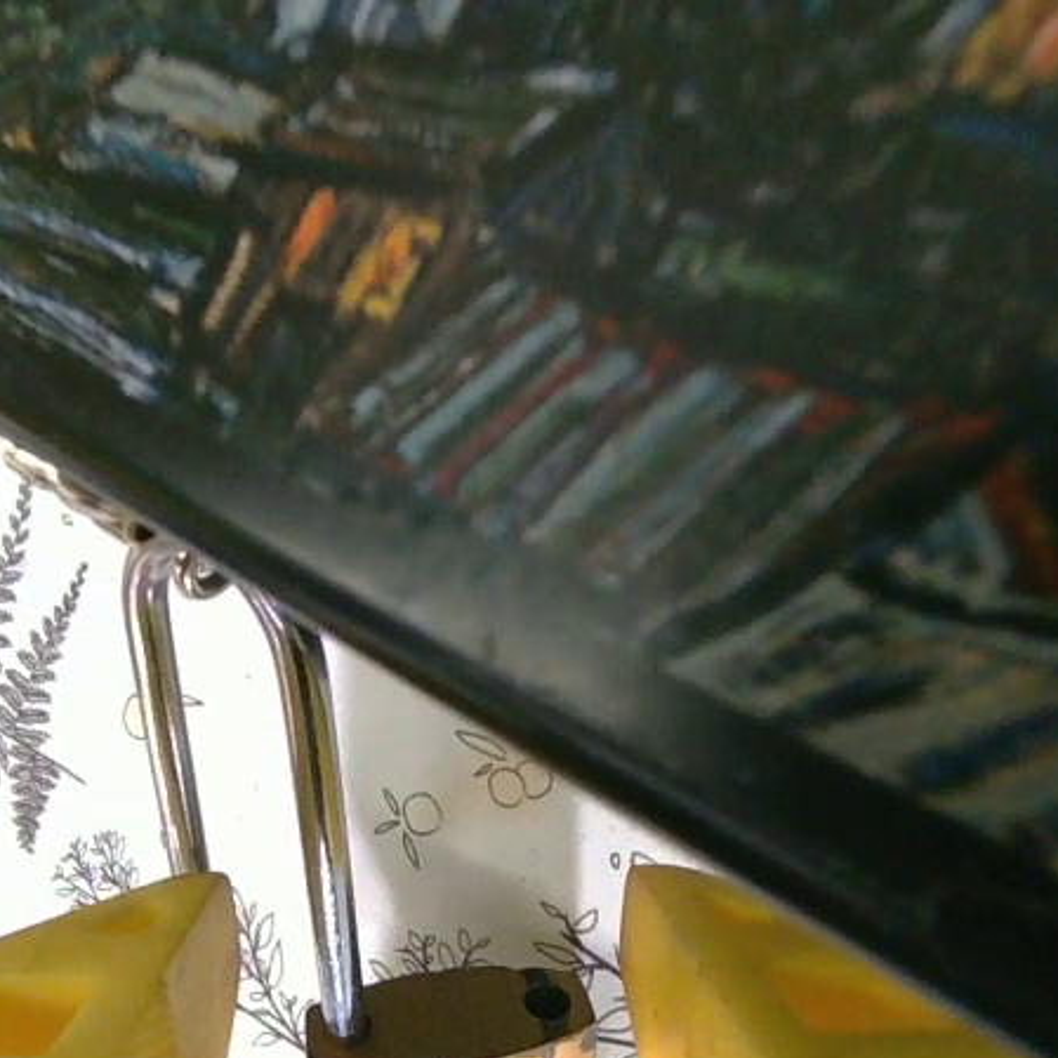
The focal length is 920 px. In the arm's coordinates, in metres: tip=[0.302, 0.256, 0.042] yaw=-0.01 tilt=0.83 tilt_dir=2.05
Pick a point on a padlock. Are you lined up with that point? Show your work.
Padlock: pixel (477, 1047)
Where the gripper would land if it went straight down: (523, 894)
Error right in the image ≈ 0.004 m
Error up in the image ≈ -0.012 m
Image right, in the arm's axes = (cos(yaw), sin(yaw)) = (cos(-0.01), sin(-0.01)) = (1.000, -0.010)
Image up, in the arm's axes = (-sin(yaw), cos(yaw)) = (0.010, 1.000)
Move = error right × image right + error up × image up = 0.004 × (1.000, -0.010) + (-0.012) × (0.010, 1.000) = (0.004, -0.012) m
Target = tip + move = (0.302, 0.256) + (0.004, -0.012) = (0.306, 0.244) m
Length of the move = √(0.004² + (-0.012)²) = 0.013 m
Lined up (within 0.02 m)? 0.013 < 0.02, so yes
